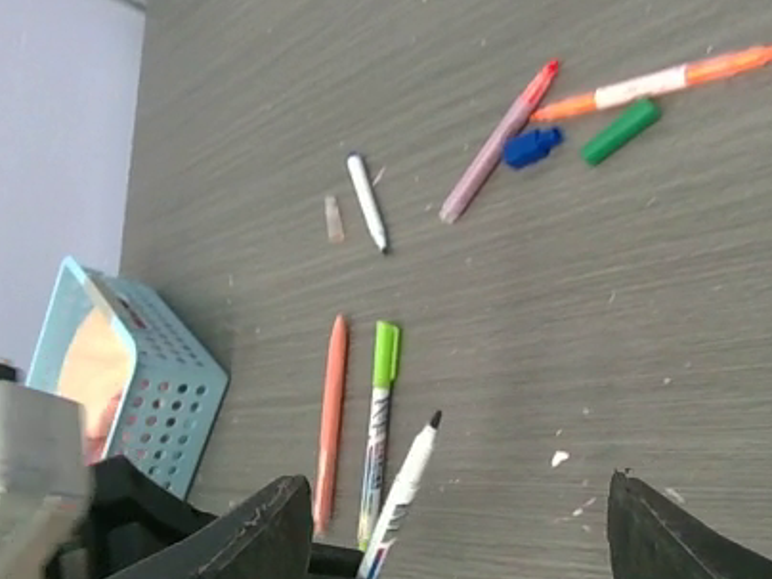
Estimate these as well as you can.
Q1. What is the depth gap between the gripper fingertips and the pink pen near (488, 155), along the approach direction only in centimeters?
A1. The approach depth from the fingertips to the pink pen near (488, 155) is about 28.9 cm.

Q2. What's the horizontal offset of the pink pen near (488, 155) from the tool tip in this view in centimeters?
A2. To be in line with the pink pen near (488, 155), the fingertips should slide 1.6 cm right.

Q3. Left or right: where is the green pen cap near (641, 113) relative to the jaws?
A3. To reach the green pen cap near (641, 113), the hand has to go right.

Q4. What distance along the pointing axis separates the jaws from the orange pen near (723, 65) in centimeters?
A4. For the fingertips to be even with the orange pen near (723, 65), the arm must advance 24.0 cm.

Q5. How far in the gripper's pointing direction does the blue cap near (526, 150) lie beyond the fingertips in centimeters?
A5. Along where the gripper points, the separation between its tips and the blue cap near (526, 150) is 27.1 cm.

Q6. From where this photo was taken, how far away is the green pen cap near (641, 113) in centimeters?
A6. Relative to the camera, the green pen cap near (641, 113) sits at a depth of 35.0 cm.

